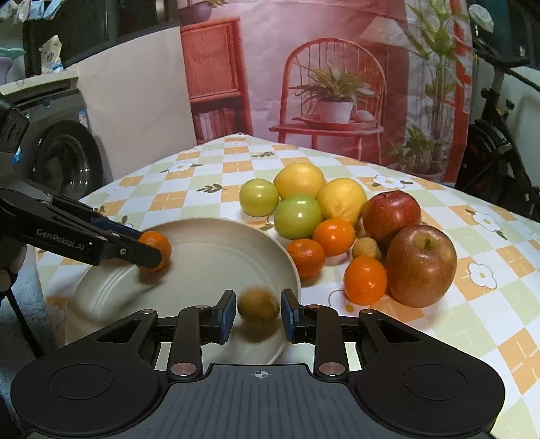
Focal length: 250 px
What distance is point (397, 66) from the camera at (millimeters)? Number only.
696
Of point (112, 285) and point (281, 97), which one is farther from the camera?
point (281, 97)
Which one is farther, camera-wise: point (305, 85) or point (250, 195)?
point (305, 85)
Of point (139, 221) and point (323, 222), is the latter farther from the camera? True or false?
false
Based on this photo, what's the distance between point (305, 85) and point (250, 195) (millimeters)? Number only.
705
